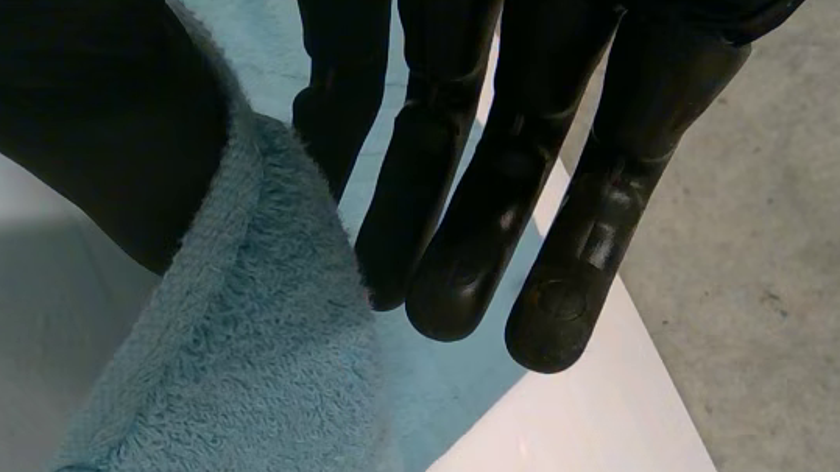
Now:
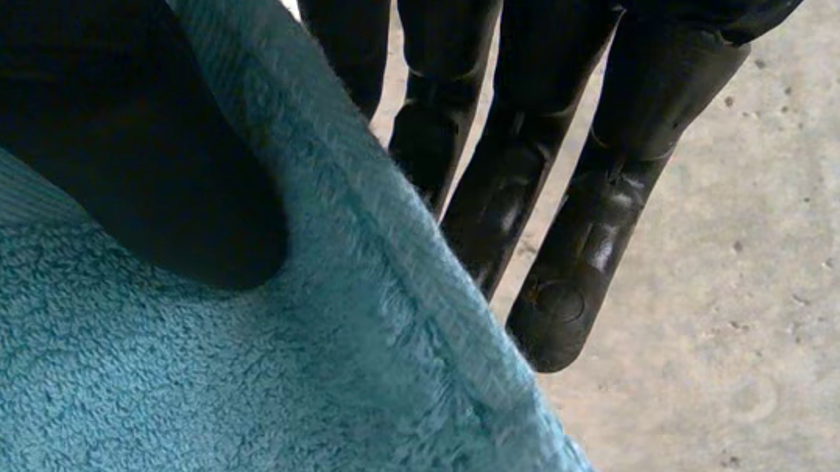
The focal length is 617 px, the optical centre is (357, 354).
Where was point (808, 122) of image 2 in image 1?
out of view
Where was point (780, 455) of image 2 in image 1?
out of view
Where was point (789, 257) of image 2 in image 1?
out of view
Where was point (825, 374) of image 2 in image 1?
out of view
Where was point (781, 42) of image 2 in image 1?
out of view
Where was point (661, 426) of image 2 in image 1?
out of view
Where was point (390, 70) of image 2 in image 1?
hidden
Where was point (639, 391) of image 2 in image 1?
out of view
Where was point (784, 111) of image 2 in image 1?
out of view
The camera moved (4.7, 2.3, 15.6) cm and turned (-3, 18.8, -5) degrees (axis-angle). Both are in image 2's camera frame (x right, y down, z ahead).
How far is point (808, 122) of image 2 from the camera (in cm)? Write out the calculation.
Match in image 1: out of view, so can't triangulate
Depth by eye ≈ 40.7 cm
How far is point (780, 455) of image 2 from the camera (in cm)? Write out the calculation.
Match in image 1: out of view, so can't triangulate
Depth by eye ≈ 47.1 cm
